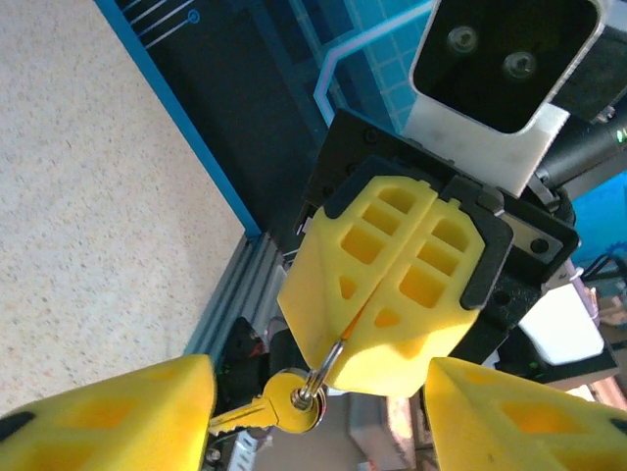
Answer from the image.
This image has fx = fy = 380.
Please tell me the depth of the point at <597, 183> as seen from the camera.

Approx. 20.4 cm

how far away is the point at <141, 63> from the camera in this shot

Approx. 55.9 cm

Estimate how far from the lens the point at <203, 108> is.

Approx. 62.6 cm

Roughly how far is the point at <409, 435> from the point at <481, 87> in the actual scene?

Approx. 87.7 cm

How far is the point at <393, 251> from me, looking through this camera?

Approx. 10.1 cm

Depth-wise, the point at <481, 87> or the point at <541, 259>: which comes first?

The point at <481, 87>

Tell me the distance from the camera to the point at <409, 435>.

Approx. 83.1 cm

